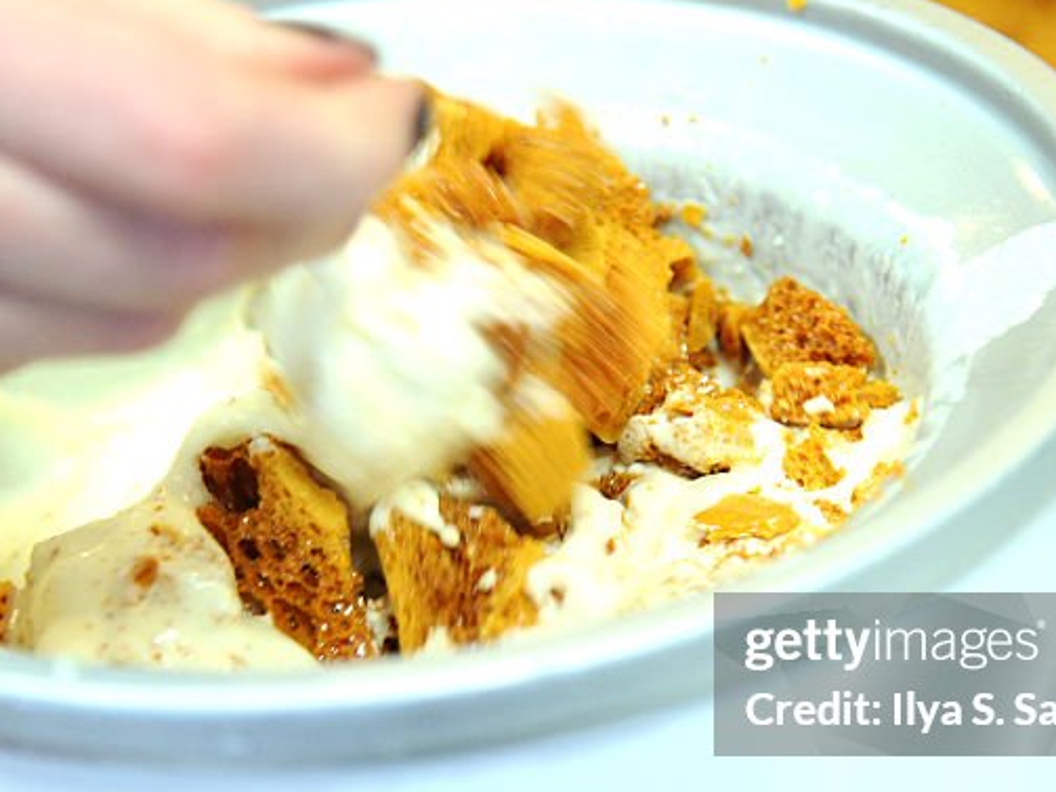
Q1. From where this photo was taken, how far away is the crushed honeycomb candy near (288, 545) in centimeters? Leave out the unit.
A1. 38.3

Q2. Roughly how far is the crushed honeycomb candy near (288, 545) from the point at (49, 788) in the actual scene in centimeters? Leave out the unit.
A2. 6.9

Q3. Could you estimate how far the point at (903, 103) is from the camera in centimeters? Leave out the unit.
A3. 40.0

